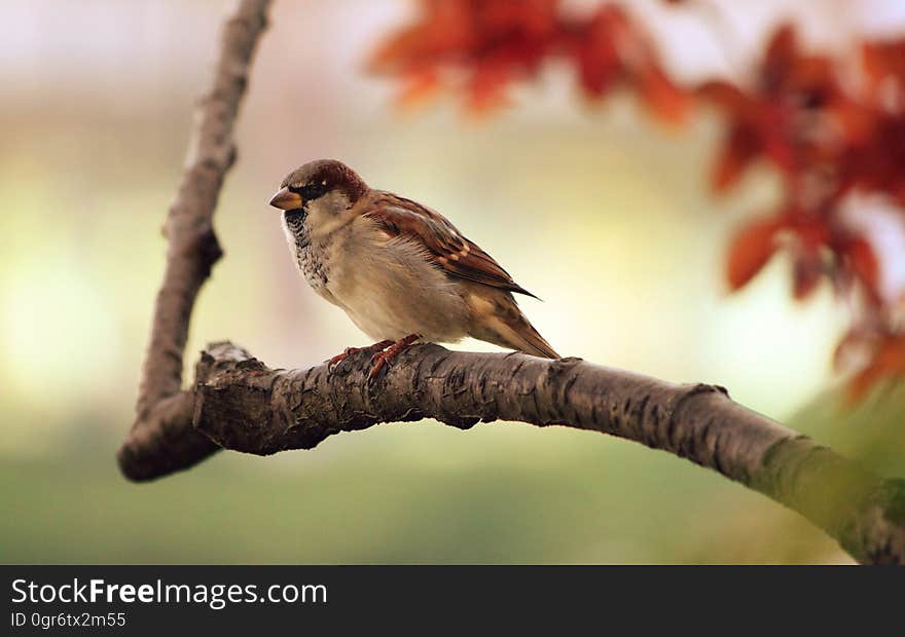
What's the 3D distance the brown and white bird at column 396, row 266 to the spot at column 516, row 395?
170 millimetres
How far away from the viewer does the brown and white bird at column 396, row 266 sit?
606 millimetres
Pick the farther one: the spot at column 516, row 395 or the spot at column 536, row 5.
the spot at column 536, row 5
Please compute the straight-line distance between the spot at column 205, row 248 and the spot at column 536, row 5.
163 millimetres
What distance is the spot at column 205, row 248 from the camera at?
577 millimetres
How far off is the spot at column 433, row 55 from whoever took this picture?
637 millimetres
